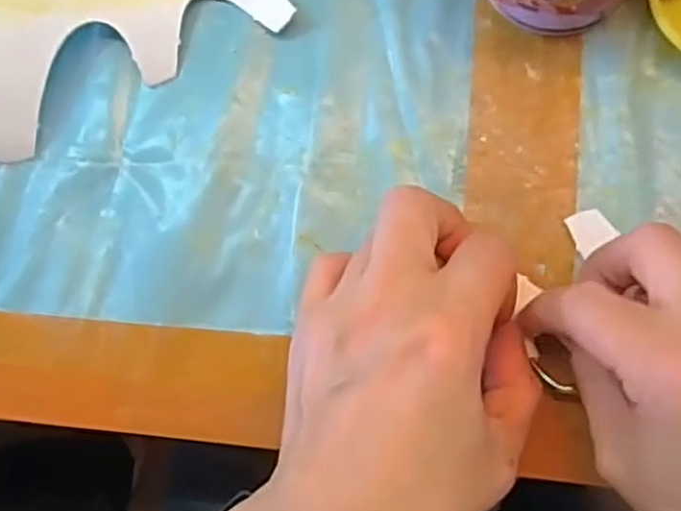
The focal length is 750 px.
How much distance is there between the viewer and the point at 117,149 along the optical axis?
1.045 feet

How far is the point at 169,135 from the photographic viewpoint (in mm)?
315

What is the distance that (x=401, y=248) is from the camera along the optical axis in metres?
0.250

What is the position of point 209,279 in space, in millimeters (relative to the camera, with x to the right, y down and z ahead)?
(-53, 9, 305)

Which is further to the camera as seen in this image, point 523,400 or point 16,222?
point 16,222

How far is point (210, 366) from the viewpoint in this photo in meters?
0.303

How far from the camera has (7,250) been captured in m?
0.319

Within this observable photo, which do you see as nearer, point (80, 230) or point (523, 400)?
point (523, 400)

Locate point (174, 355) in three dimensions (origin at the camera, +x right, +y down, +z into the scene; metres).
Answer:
(-0.068, 0.040, 0.305)

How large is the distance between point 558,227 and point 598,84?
5.8 centimetres

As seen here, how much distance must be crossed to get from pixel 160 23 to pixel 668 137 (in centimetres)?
20.8

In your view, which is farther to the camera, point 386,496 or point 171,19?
point 171,19

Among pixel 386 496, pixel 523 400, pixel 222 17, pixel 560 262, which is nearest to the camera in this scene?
pixel 386 496

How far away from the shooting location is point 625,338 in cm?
21.5

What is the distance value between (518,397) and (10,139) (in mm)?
226

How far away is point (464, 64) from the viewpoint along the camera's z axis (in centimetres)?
29.8

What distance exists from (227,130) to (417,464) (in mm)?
159

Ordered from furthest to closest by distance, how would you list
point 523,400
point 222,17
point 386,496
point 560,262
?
point 222,17 → point 560,262 → point 523,400 → point 386,496

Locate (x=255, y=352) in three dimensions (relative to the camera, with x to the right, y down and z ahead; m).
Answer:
(-0.034, 0.038, 0.299)

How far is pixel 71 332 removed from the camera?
31.3 cm

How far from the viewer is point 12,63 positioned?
0.998 feet

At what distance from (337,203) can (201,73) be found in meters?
0.082

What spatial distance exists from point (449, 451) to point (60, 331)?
175mm
